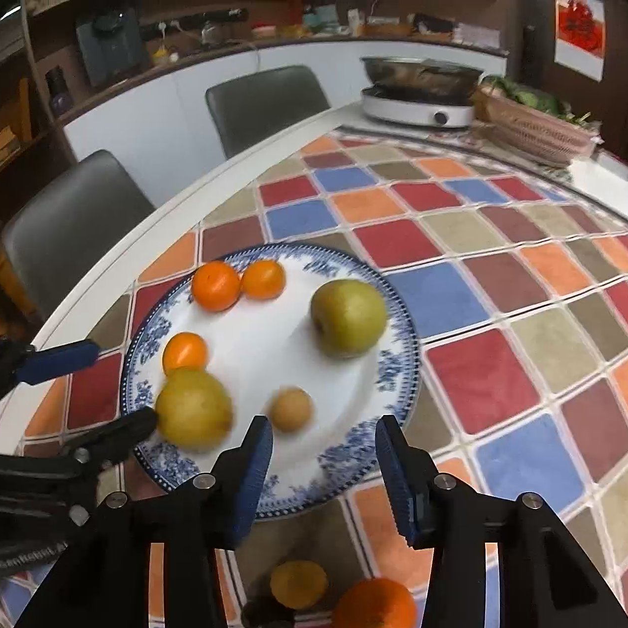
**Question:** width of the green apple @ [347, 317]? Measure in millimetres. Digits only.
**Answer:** 44

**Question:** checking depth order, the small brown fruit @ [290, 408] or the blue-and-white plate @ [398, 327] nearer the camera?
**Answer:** small brown fruit

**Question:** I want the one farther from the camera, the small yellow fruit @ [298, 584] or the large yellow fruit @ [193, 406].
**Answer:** large yellow fruit

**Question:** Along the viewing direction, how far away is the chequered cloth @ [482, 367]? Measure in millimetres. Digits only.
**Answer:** 188

